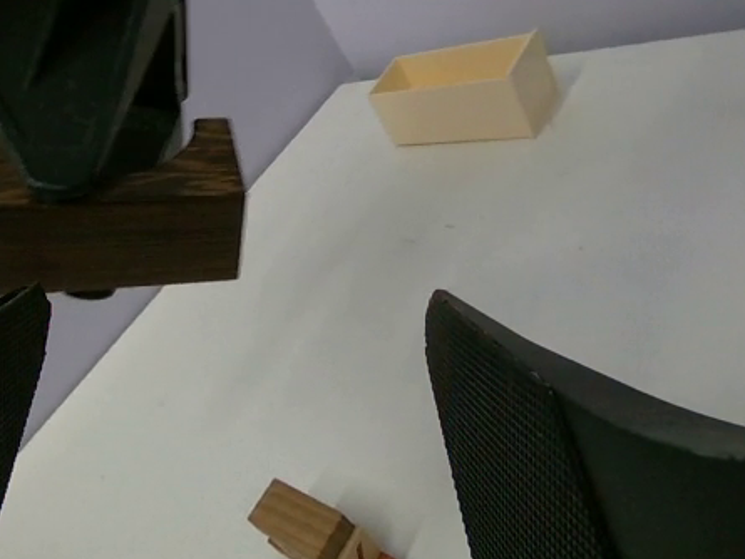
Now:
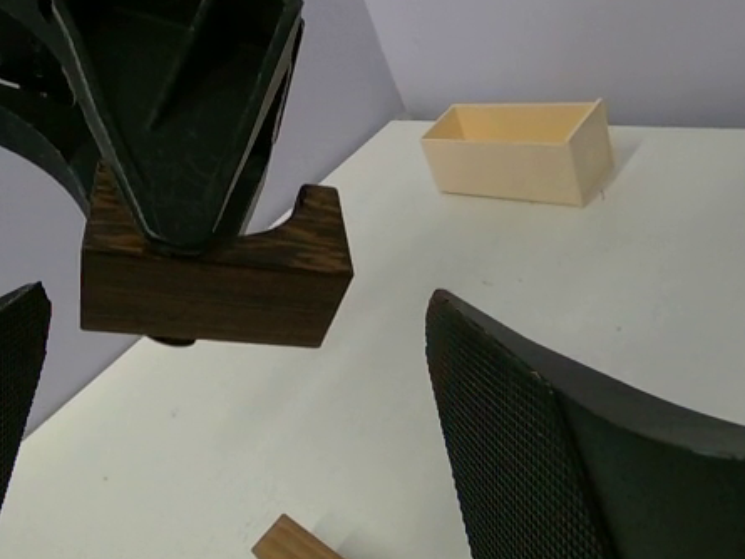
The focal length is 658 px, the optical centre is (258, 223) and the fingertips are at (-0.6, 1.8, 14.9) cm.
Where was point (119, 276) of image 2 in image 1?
[13, 232]
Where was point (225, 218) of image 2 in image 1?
[111, 160]
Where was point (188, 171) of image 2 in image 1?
[68, 120]
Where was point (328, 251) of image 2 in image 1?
[220, 176]
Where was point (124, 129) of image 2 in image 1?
[2, 91]
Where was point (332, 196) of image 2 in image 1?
[223, 125]
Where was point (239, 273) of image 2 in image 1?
[130, 209]
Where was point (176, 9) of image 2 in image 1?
out of view
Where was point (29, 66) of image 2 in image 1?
out of view
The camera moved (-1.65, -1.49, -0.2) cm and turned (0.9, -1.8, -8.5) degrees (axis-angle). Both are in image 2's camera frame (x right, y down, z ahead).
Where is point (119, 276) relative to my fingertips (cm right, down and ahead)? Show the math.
In image 1: (13, 232)
Lens distortion: small
With the camera's turn undone = (13, 232) rotated by (-0.9, 1.8, 8.5) degrees = (37, 208)
Parallax in x = 37 - 119 = -82 px
Pixels from centre = 37 - 258 = -221 px
Depth = (focal length * move right - pixels from centre * move ahead) / parallax = (658 * (-1.65) - (-221) * (-0.2)) / (-82) = (-1085.7 - 44.2) / (-82) = -1129.9 / (-82) = 13.8 cm
Right of the camera = (x - centre x) * depth / focal length = (119 - 258) * 13.8 / 658 = -2.9 cm
Down from the camera = (y - centre y) * depth / focal length = (276 - 223) * 13.8 / 658 = 1.1 cm
Offset = (right, down, depth) - fingertips = (-2.9, 1.1, 13.8) - (-0.6, 1.8, 14.9) = (-2.3, -0.7, -1.1) cm
Would the fingertips close on that exact spot? maybe
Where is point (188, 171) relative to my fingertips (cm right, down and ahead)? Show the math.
In image 1: (68, 120)
Lens distortion: small
With the camera's turn undone = (68, 120) rotated by (-0.9, 1.8, 8.5) degrees = (107, 106)
Parallax in x = 107 - 188 = -81 px
Pixels from centre = 107 - 258 = -151 px
Depth = (focal length * move right - pixels from centre * move ahead) / parallax = (658 * (-1.65) - (-151) * (-0.2)) / (-81) = (-1085.7 - 30.2) / (-81) = -1115.9 / (-81) = 13.8 cm
Right of the camera = (x - centre x) * depth / focal length = (188 - 258) * 13.8 / 658 = -1.5 cm
Down from the camera = (y - centre y) * depth / focal length = (171 - 223) * 13.8 / 658 = -1.1 cm
Offset = (right, down, depth) - fingertips = (-1.5, -1.1, 13.8) - (-0.6, 1.8, 14.9) = (-0.9, -2.9, -1.1) cm
Would the fingertips close on that exact spot? no
